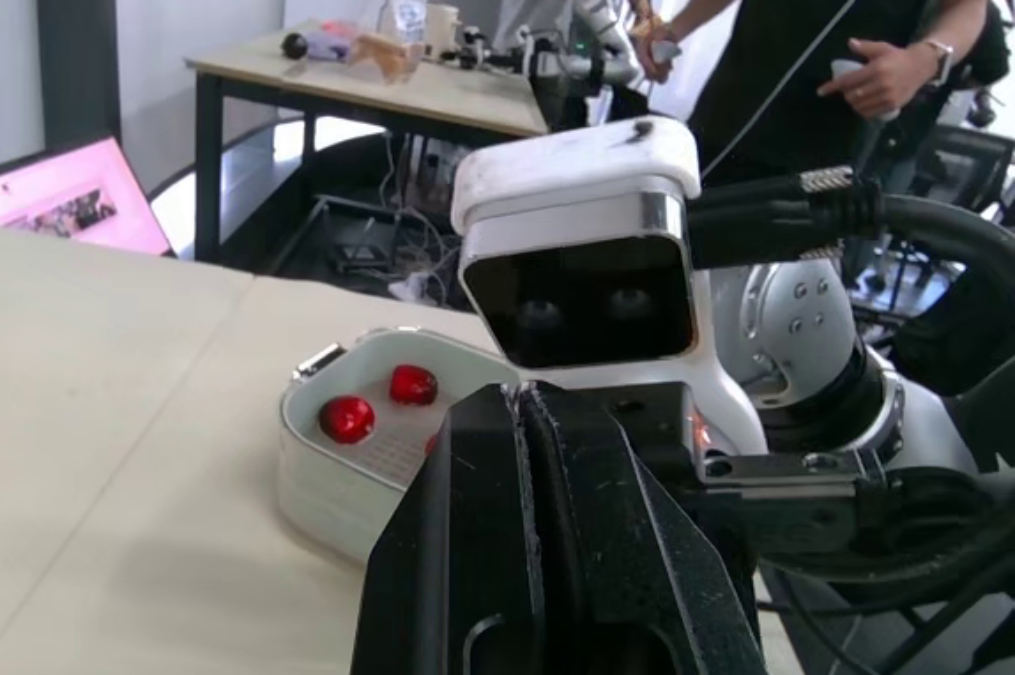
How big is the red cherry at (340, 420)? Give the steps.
Physical size ≈ 3.0 cm
Edges: (320, 420), (373, 420)
Size in pixels = 373 - 320 = 53 px
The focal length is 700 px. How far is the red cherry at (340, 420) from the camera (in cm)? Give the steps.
Distance from the camera = focal length · physical size / size in pixels = 700 · 3.0 / 53 = 39.6 cm
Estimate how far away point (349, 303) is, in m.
0.645
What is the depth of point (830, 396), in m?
0.255
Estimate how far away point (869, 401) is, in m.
0.262
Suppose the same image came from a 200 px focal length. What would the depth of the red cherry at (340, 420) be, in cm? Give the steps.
Distance from the camera = focal length · physical size / size in pixels = 200 · 3.0 / 53 = 11.3 cm
